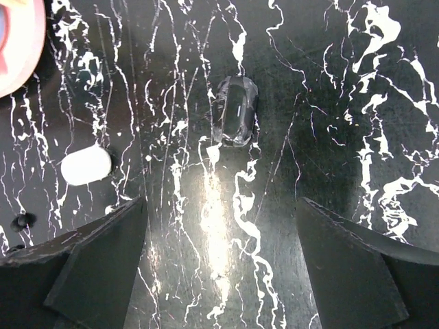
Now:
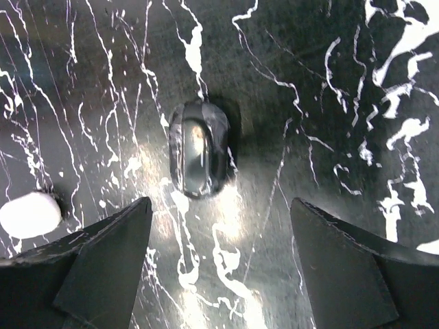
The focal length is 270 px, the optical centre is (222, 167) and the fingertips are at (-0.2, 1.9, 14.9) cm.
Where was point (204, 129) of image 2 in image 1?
[242, 91]
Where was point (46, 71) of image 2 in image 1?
[128, 57]
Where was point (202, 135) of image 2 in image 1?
[241, 95]
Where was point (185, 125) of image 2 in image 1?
[230, 89]
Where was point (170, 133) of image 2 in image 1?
[218, 95]
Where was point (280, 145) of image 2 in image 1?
[291, 111]
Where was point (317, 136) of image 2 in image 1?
[316, 104]
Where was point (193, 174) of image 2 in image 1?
[231, 123]
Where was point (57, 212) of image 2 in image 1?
[109, 164]
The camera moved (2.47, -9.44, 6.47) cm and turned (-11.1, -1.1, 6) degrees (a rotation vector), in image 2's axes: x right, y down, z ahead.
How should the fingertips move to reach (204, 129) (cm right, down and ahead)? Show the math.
Same point in image 1: (242, 91)
Lens distortion: small
Without the rotation = (242, 91) rotated by (11.1, 1.1, -6) degrees = (237, 28)
Shift in y = 28 − 129 = -101 px
Pixels from centre = 28 − 167 = -139 px
Depth = (focal length × move down − pixels from centre × move ahead) / shift = (270 × (-9.44) − (-139) × 6.47) / (-101) = (-2548.8 − (-899.33)) / (-101) = -1649.47 / (-101) = 16.3 cm
Right of the camera = (x − centre x) × depth / focal length = (204 − 222) × 16.3 / 270 = -1.1 cm
Down from the camera = (y − centre y) × depth / focal length = (129 − 167) × 16.3 / 270 = -2.3 cm
Offset = (right, down, depth) − fingertips = (-1.1, -2.3, 16.3) − (-0.2, 1.9, 14.9) = (-0.9, -4.2, 1.4) cm
Between the fingers? no
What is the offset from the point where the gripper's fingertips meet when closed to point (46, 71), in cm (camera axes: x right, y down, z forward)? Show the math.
Same point in image 1: (128, 57)
Lens distortion: small
Without the rotation = (128, 57) rotated by (11.1, 1.1, -6) degrees = (110, 3)
Shift in y = 3 − 71 = -68 px
Pixels from centre = 3 − 167 = -164 px
Depth = (focal length × move down − pixels from centre × move ahead) / shift = (270 × (-9.44) − (-164) × 6.47) / (-68) = (-2548.8 − (-1061.08)) / (-68) = -1487.72 / (-68) = 21.9 cm
Right of the camera ≈ -14.5 cm
Down from the camera ≈ -7.9 cm
Offset = (right, down, depth) − fingertips = (-14.5, -7.9, 21.9) − (-0.2, 1.9, 14.9) = (-14.3, -9.8, 7.0) cm
Between the fingers? no
